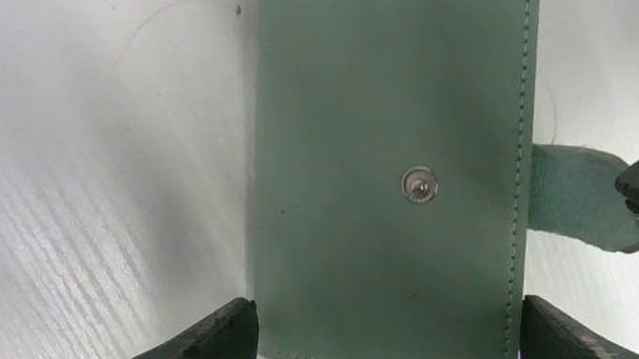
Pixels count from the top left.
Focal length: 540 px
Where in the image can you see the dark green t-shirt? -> Can't see any dark green t-shirt.
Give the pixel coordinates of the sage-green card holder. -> [393, 166]
